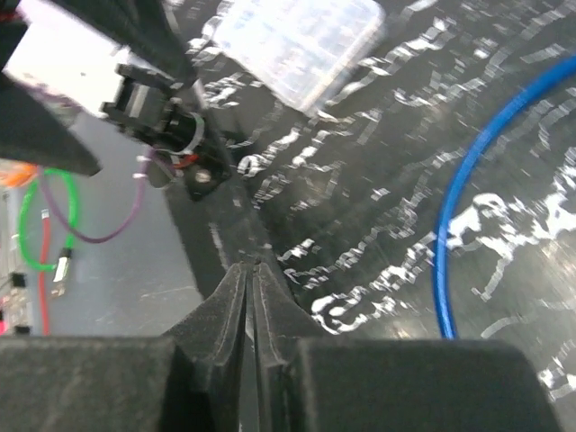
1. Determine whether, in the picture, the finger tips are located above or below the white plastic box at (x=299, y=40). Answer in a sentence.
The finger tips appear below the white plastic box at (x=299, y=40) in the picture.
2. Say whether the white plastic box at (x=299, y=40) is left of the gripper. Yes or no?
no
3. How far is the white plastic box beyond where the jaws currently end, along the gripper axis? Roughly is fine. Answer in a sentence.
Depth-wise, along the approach, the white plastic box lies in front of the fingers by 367 millimetres.
